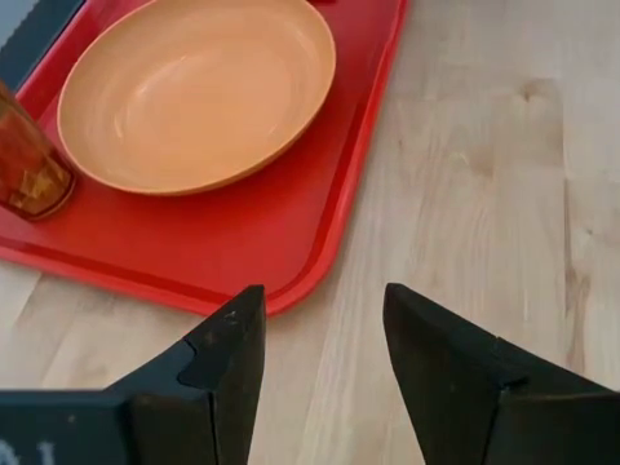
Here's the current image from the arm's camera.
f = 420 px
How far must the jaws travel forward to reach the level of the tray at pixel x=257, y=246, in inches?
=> Approximately 7.7in.
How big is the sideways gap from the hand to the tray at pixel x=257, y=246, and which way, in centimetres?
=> 3.3cm left.
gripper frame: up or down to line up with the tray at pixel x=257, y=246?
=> Down.
